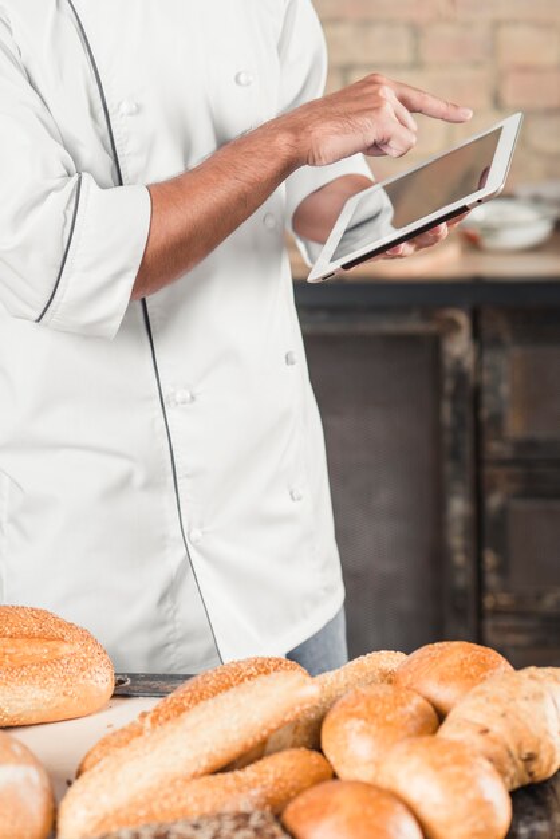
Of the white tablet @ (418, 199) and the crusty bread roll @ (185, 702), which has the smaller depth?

The crusty bread roll.

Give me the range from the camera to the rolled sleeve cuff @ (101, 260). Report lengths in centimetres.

167.8 centimetres.

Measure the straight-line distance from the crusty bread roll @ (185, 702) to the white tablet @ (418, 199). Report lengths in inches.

28.3 inches.

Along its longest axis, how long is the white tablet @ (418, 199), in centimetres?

25.2 centimetres.

